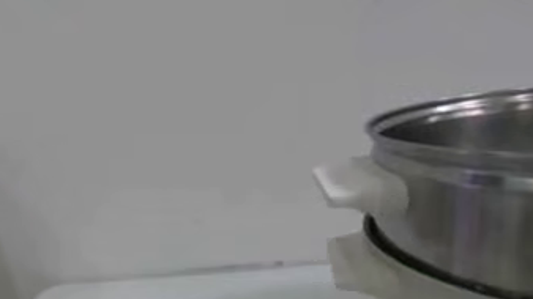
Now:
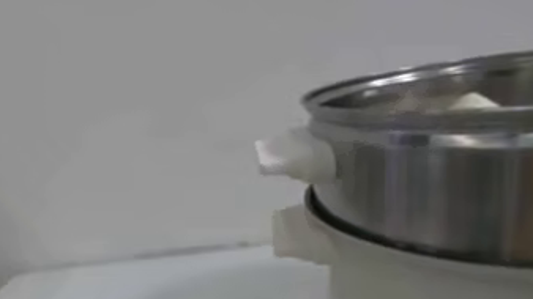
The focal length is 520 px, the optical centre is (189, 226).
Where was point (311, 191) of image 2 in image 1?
[370, 221]
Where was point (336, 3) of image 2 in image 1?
[381, 22]
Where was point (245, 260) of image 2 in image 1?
[281, 279]
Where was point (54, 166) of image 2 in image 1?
[90, 179]
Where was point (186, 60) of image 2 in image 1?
[227, 77]
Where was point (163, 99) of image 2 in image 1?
[202, 115]
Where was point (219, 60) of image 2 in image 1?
[260, 77]
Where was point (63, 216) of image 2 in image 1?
[98, 229]
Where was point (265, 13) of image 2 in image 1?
[309, 30]
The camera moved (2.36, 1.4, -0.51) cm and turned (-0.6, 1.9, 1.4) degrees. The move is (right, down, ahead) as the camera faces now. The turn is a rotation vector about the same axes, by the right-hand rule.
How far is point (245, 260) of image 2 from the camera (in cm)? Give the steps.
Match in image 1: (281, 279)
Lens distortion: small
Corrected for the turn = (281, 279) rotated by (0.6, -1.9, -1.4) degrees = (264, 271)
Parallax in x = 264 - 245 = 19 px
Pixels from centre = 264 - 189 = 75 px
Depth = (focal length * move right - pixels from centre * move ahead) / parallax = (520 * 2.36 - 75 * (-0.51)) / 19 = (1227.2 - (-38.25)) / 19 = 1265.45 / 19 = 66.6 cm
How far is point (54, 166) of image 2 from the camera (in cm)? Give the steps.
Match in image 1: (90, 179)
Lens distortion: small
Corrected for the turn = (90, 179) rotated by (0.6, -1.9, -1.4) degrees = (71, 176)
Parallax in x = 71 - 54 = 17 px
Pixels from centre = 71 - 189 = -118 px
Depth = (focal length * move right - pixels from centre * move ahead) / parallax = (520 * 2.36 - (-118) * (-0.51)) / 17 = (1227.2 - 60.18) / 17 = 1167.02 / 17 = 68.6 cm
